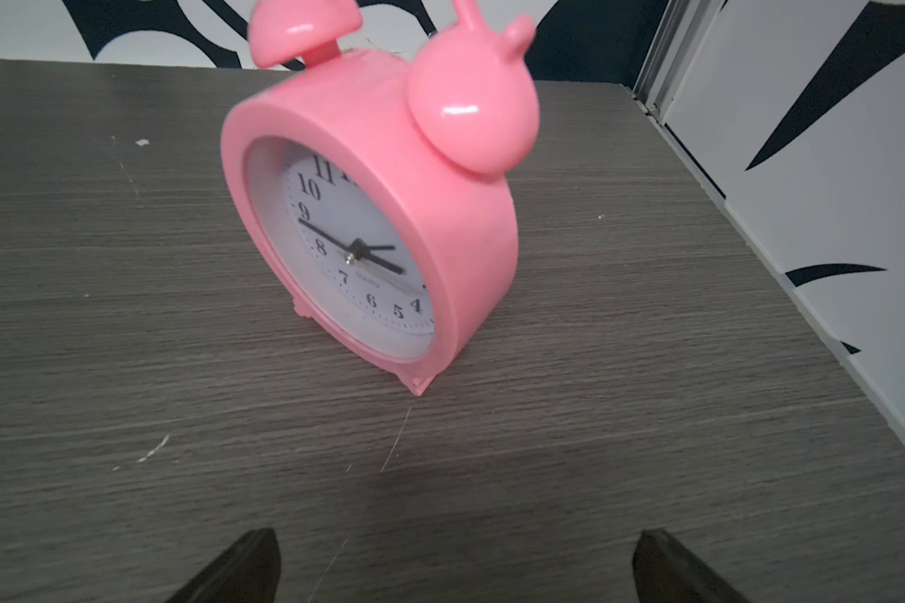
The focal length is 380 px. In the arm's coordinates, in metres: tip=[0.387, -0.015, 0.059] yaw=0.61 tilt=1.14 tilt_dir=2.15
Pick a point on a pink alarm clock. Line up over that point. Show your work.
Pink alarm clock: at (371, 154)
Going straight down, the gripper lands at: (462, 577)
Error right in the picture ≈ -0.027 m
Error up in the picture ≈ 0.066 m
Picture right, in the arm's axes = (cos(yaw), sin(yaw)) = (cos(0.61), sin(0.61)) = (0.820, 0.573)
Picture up, in the arm's axes = (-sin(yaw), cos(yaw)) = (-0.573, 0.820)
Move = error right * picture right + error up * picture up = -0.027 * (0.820, 0.573) + 0.066 * (-0.573, 0.820) = (-0.060, 0.039) m
Target = tip + move = (0.387, -0.015) + (-0.060, 0.039) = (0.327, 0.024) m
Length of the move = sqrt((-0.060)^2 + 0.039^2) = 0.072 m
Lined up before moving (within 0.02 m)? 0.072 >= 0.02, so no
